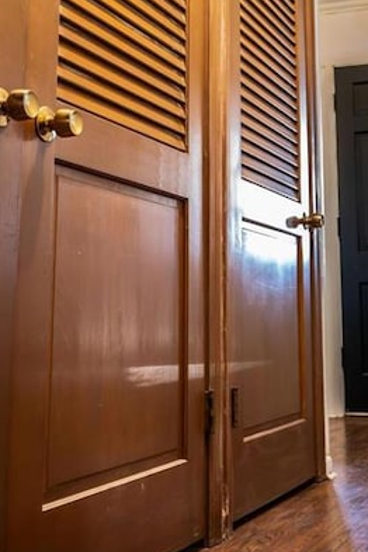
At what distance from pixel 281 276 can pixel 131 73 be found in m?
0.91

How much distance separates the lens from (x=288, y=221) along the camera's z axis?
8.00 ft

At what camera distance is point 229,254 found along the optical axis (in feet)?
6.69

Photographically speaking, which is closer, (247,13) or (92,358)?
(92,358)

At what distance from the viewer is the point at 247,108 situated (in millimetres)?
2223

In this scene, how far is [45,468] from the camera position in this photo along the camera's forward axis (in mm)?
1394

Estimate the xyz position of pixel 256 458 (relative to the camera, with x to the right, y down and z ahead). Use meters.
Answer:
(0.18, 0.44, 2.16)

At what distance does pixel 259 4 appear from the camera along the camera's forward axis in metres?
2.33

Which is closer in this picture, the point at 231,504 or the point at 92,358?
the point at 92,358

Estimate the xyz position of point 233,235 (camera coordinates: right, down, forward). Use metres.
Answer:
(0.12, -0.10, 2.07)

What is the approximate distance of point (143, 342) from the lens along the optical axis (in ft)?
5.56

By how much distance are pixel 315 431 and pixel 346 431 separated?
4.39 feet

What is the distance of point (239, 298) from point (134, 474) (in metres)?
0.59

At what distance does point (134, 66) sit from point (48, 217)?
0.43 meters

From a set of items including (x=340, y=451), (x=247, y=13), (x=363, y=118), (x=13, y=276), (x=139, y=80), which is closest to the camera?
(x=13, y=276)

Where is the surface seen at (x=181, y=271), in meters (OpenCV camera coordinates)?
(0.00, -0.01, 1.84)

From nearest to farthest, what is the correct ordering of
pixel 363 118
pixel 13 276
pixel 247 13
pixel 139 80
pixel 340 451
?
pixel 13 276
pixel 139 80
pixel 247 13
pixel 340 451
pixel 363 118

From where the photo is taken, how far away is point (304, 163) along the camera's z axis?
2628mm

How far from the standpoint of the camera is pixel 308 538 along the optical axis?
6.22 feet

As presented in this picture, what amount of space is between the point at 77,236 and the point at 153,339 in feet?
1.06

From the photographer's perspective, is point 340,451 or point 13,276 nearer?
point 13,276

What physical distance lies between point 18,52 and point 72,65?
6.9 inches

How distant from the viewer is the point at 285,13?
2.54 m
